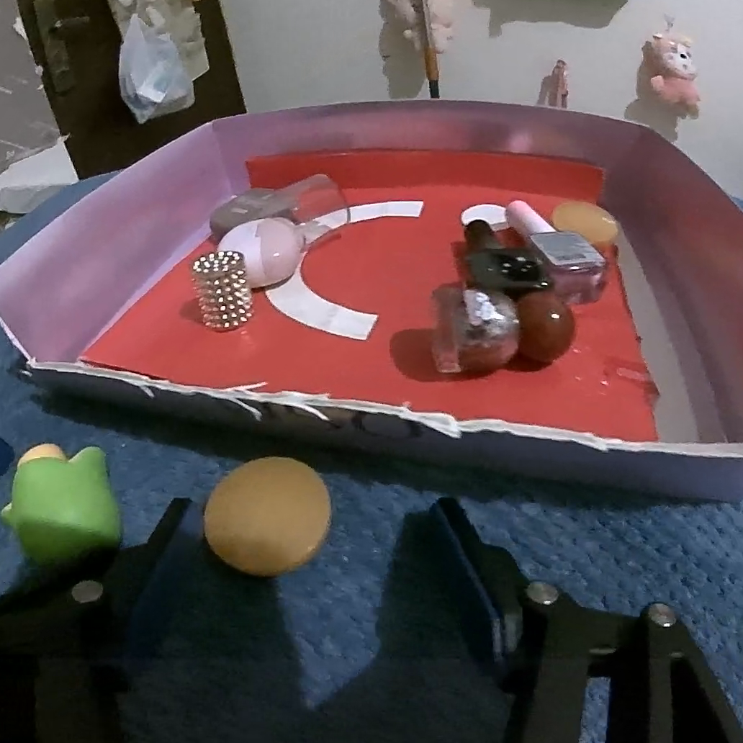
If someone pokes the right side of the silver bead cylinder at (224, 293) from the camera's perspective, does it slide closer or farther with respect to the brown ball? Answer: Farther
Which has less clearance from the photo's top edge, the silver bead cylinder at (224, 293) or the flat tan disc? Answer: The silver bead cylinder
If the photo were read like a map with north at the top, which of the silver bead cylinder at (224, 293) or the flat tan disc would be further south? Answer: The flat tan disc
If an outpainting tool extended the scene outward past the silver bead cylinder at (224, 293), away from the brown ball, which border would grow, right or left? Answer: Left
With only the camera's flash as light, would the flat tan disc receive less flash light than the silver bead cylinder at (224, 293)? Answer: No
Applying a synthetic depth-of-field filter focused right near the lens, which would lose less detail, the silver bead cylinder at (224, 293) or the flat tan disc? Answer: The flat tan disc
